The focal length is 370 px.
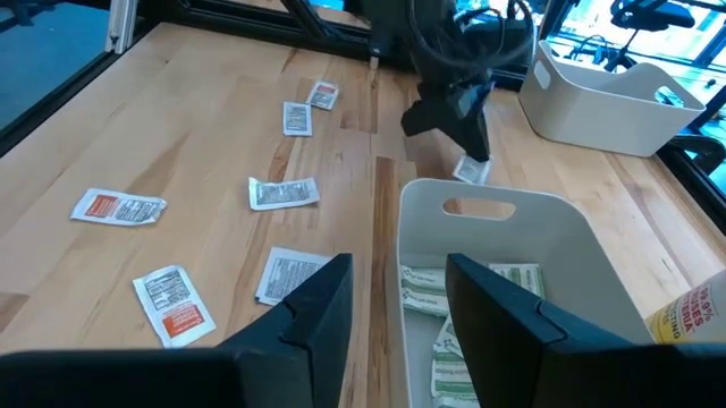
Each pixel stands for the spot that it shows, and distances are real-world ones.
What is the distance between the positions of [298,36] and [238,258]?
14.86 inches

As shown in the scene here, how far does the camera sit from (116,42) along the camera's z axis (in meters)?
0.443

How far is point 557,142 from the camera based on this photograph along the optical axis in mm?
491

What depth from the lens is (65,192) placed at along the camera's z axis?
0.954ft

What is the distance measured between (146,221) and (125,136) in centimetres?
11.3

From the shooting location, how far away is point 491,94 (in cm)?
55.1

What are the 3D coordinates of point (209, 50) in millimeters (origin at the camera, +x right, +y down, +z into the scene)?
(-215, -204, 487)

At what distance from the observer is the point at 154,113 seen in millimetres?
377

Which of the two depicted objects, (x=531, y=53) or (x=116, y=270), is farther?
(x=531, y=53)

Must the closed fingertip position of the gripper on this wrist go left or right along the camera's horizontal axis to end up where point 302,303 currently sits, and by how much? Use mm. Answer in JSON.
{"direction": "left", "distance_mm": 24}

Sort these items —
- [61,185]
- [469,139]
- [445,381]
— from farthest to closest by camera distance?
[469,139]
[61,185]
[445,381]

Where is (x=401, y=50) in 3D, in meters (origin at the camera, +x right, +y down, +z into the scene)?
(0.045, -0.227, 0.542)

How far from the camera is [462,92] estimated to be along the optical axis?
1.040 feet

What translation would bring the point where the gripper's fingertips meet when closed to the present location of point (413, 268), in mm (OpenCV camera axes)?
(24, 33, 184)

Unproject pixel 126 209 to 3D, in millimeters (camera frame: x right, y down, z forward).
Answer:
(-194, 4, 291)

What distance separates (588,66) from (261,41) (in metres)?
0.491

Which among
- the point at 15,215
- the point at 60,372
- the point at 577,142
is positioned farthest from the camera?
the point at 577,142

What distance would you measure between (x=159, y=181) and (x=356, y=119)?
22.3cm

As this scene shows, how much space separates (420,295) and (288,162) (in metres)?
0.186

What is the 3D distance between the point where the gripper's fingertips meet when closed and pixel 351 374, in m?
0.159

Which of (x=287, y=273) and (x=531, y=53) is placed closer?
(x=287, y=273)

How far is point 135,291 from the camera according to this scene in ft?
0.812

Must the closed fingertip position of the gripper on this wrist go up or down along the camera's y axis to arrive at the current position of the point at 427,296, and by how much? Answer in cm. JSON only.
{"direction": "down", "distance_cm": 5.0}

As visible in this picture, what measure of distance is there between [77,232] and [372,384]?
240 millimetres

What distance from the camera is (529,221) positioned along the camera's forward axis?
28.6 centimetres

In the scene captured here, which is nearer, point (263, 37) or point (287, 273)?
point (287, 273)

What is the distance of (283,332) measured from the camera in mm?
62
